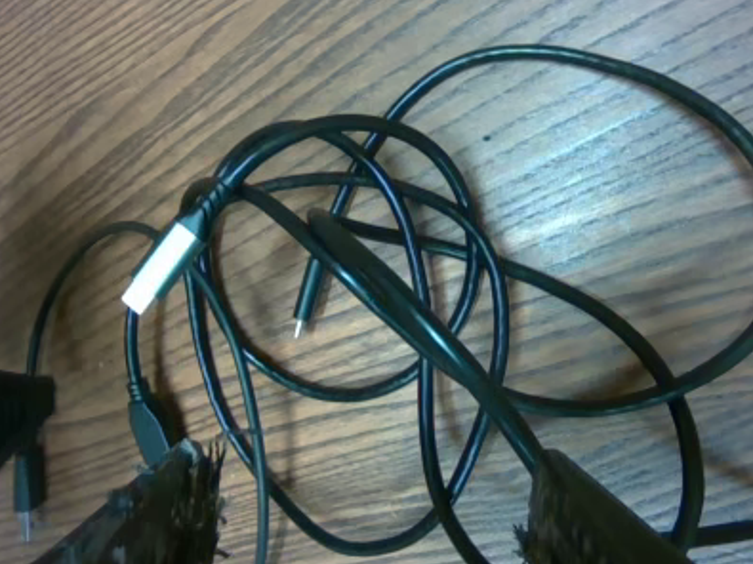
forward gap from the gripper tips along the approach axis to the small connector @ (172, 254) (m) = 0.08
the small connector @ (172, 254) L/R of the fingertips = left
